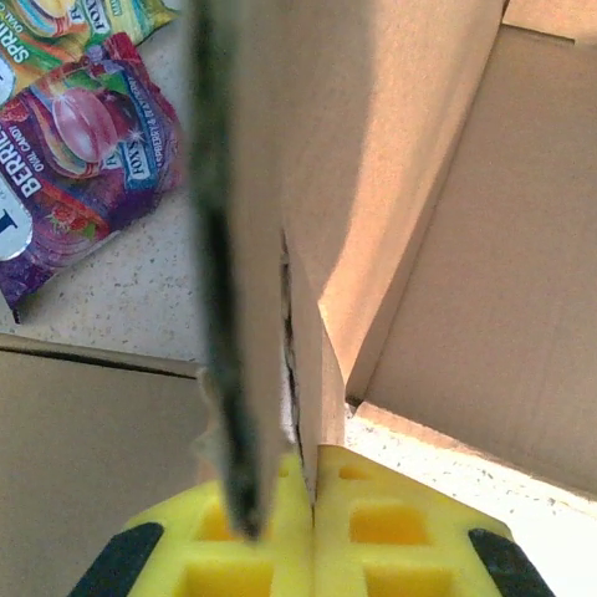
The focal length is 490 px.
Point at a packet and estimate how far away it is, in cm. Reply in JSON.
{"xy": [47, 174], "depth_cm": 27.4}
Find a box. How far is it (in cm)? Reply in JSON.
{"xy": [44, 442], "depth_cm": 21.7}
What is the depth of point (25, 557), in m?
0.203
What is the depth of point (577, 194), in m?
0.279
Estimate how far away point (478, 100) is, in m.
0.305
